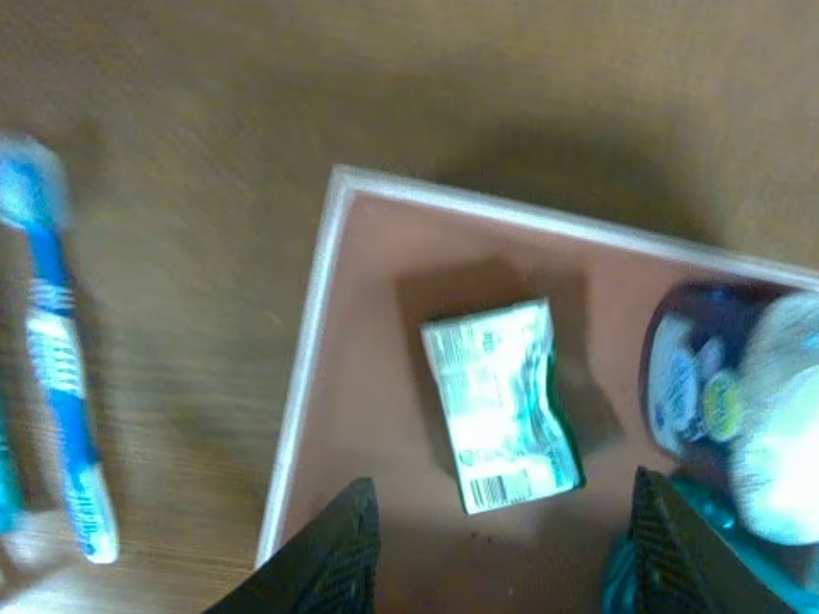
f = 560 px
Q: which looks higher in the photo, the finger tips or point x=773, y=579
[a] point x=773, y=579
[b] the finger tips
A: b
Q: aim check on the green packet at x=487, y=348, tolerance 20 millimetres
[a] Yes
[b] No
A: b
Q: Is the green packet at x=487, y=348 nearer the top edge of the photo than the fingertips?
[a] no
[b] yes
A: b
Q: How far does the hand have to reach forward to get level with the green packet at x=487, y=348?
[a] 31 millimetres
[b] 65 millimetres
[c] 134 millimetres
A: c
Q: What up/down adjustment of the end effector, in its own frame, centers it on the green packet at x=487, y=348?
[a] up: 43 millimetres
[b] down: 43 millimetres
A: b
